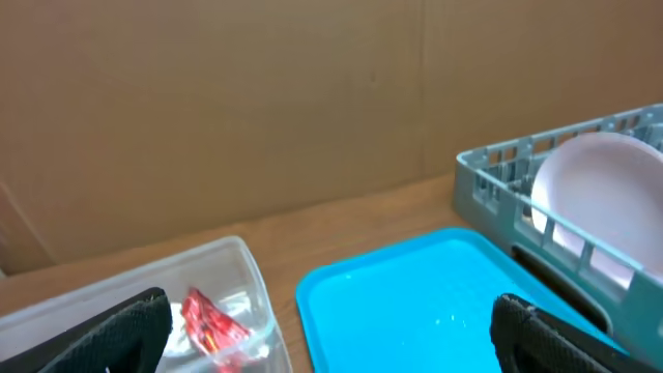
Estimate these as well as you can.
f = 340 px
Input: Estimate the distance between the camera and the teal tray at (x=414, y=290).
(1) 0.80 meters
(2) 0.47 meters
Output: 2
Input: Between the wrapper at (x=212, y=323) and the spot at (x=214, y=160), which is at greater depth?
(1) the wrapper at (x=212, y=323)
(2) the spot at (x=214, y=160)
Output: 2
Input: What is the distance between the teal tray at (x=414, y=290) and the wrapper at (x=212, y=323), measured point to point?
(1) 0.27 meters
(2) 0.13 meters
Output: 1
Input: Pick the farther one: the spot at (x=454, y=83) or the spot at (x=432, y=355).
(1) the spot at (x=454, y=83)
(2) the spot at (x=432, y=355)
Output: 1
Input: What's the extra depth of the spot at (x=363, y=223) beyond the spot at (x=466, y=256)?
(1) 0.03 meters
(2) 0.06 meters
(3) 0.12 meters
Output: 3
Input: How much distance separates the camera from the spot at (x=438, y=355)?
(1) 0.38 meters
(2) 0.20 meters
(3) 0.11 meters
Output: 1
Input: Give me the direct distance from the spot at (x=454, y=83) to the spot at (x=363, y=223).
(1) 0.33 meters
(2) 0.21 meters
(3) 0.84 meters
(4) 0.53 meters
Output: 1
Input: Depth to the spot at (x=501, y=29), please.
(1) 1.40 meters
(2) 0.13 meters
(3) 0.29 meters
(4) 0.64 meters
Output: 4
